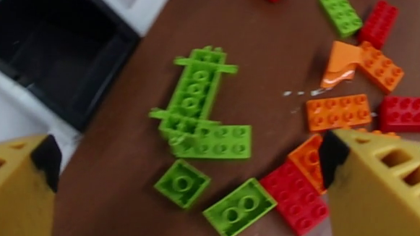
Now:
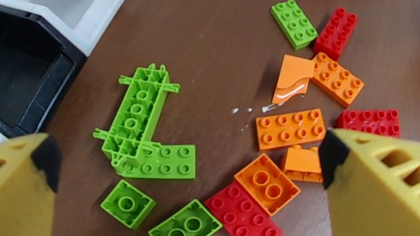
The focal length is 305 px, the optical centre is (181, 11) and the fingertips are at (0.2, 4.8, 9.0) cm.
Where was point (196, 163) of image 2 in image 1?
[251, 143]
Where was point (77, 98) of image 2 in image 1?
[130, 78]
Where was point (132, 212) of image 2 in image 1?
[186, 192]
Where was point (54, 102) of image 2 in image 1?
[109, 81]
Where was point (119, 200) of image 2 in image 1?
[174, 181]
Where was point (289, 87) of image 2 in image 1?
[338, 72]
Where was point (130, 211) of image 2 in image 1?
[184, 191]
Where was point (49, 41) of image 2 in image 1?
[102, 21]
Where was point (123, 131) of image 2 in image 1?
[181, 110]
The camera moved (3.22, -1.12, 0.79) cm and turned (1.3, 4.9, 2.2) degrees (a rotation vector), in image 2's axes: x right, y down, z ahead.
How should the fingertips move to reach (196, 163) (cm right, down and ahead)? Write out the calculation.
In image 1: (251, 143)
Lens distortion: too large to triangulate
Depth ≈ 24.1 cm
Right of the camera ≈ 1.3 cm
Down from the camera ≈ 13.2 cm
Offset = (right, down, depth) − fingertips = (1.3, 13.2, 24.1) − (0.2, 4.8, 9.0) = (1.1, 8.4, 15.1) cm
If I closed now, would that point be between the fingertips? no
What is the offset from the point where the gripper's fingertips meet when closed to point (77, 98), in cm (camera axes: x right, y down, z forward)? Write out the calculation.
In image 1: (130, 78)
Lens distortion: too large to triangulate
Depth ≈ 30.1 cm
Right of the camera ≈ -11.1 cm
Down from the camera ≈ 9.2 cm
Offset = (right, down, depth) − fingertips = (-11.1, 9.2, 30.1) − (0.2, 4.8, 9.0) = (-11.3, 4.4, 21.1) cm
If I closed now, would that point be between the fingertips? no
